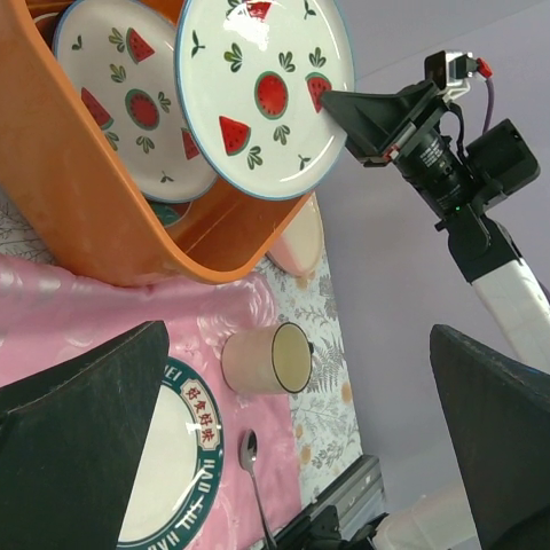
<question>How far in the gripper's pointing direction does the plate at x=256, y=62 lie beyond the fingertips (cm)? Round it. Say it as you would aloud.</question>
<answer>Thirty-one centimetres.</answer>
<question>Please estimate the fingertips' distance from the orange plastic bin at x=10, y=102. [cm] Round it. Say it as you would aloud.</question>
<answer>Twenty-eight centimetres.</answer>
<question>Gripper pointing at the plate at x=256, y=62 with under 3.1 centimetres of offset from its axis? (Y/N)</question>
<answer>N.</answer>
